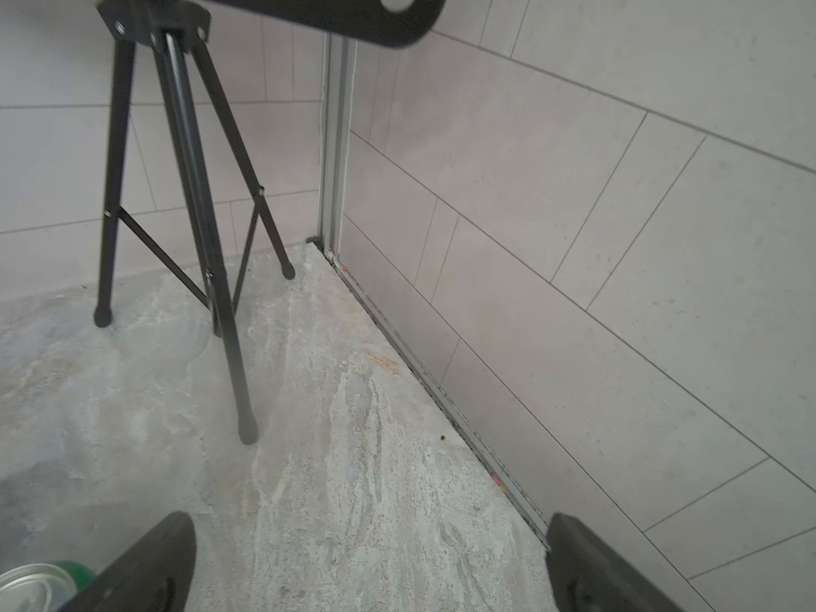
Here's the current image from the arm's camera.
Based on this wrist cam shot, is the black stand at (x=151, y=18) left of where the TCP is now?
Yes

Self-check: in my camera frame, up or down to aim at the black stand at (x=151, y=18)?
Up

find the forward offset of the black stand at (x=151, y=18) from the fingertips along the approach axis
0.246m

